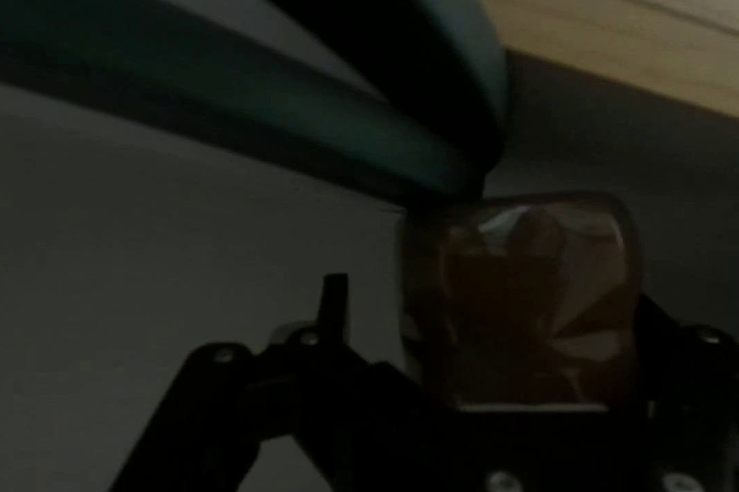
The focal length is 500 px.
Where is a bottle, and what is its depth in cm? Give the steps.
Pixel: (527, 307)
Edges: (399, 303), (637, 301)
Span in pixels = √((637 − 399)² + (303 − 301)²) = 238 px
Actual span ≈ 6.0 cm
Distance = focal length × actual span ÷ span in pixels = 500 × 6.0 ÷ 238 = 12.6 cm
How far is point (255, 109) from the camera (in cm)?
9.4
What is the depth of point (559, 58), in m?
0.113
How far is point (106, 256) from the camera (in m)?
0.338
